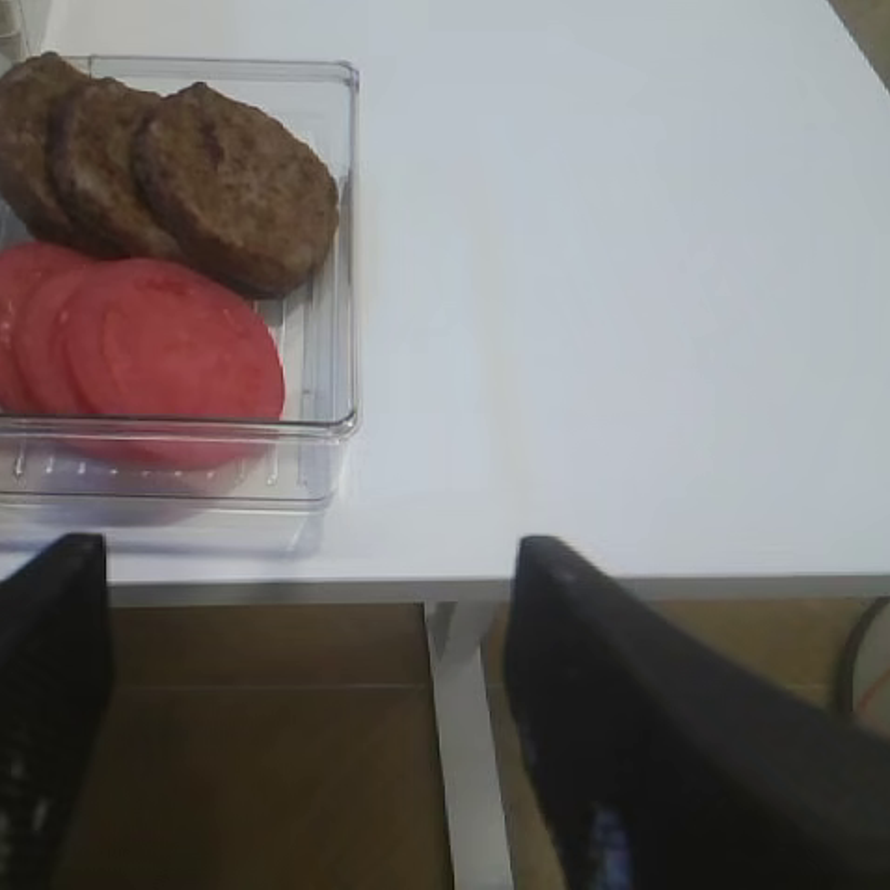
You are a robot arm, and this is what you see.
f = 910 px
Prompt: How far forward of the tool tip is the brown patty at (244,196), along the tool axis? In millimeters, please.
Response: Around 253mm.

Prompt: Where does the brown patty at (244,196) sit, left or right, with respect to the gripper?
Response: Left.

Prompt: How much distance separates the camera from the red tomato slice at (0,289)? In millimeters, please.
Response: Around 305mm.

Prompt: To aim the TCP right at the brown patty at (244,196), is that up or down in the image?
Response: Up.

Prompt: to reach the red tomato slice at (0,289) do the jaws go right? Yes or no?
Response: No.

